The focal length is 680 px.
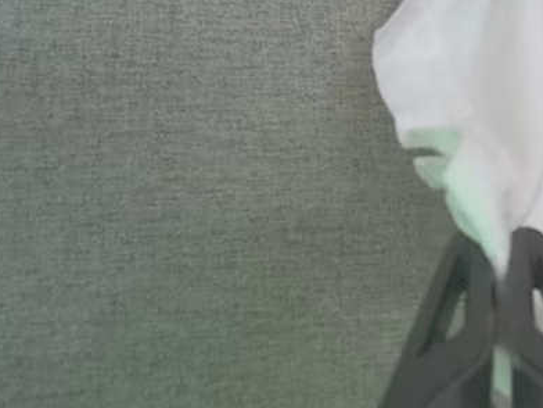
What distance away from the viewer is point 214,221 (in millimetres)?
182

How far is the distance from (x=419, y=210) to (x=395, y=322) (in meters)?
0.029

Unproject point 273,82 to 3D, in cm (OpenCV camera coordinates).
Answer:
(0.0, -3.1, 18.4)

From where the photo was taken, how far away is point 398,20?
153 millimetres

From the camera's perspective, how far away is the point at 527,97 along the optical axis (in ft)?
0.417

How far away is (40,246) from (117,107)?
0.037m

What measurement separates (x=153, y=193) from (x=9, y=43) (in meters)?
0.051

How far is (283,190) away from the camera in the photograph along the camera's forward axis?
0.181 meters

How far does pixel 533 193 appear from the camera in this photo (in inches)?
4.51

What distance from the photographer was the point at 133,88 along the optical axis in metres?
0.187

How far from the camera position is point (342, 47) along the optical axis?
183 millimetres

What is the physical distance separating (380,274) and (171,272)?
0.050 metres

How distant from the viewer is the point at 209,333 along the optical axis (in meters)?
0.181

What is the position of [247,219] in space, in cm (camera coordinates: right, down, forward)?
(-0.5, 0.4, 18.2)

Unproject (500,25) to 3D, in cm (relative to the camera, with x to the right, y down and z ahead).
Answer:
(4.8, -3.9, 14.1)

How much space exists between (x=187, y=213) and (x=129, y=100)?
1.24 inches

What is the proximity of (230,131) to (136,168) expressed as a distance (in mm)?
23

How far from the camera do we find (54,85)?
0.620ft
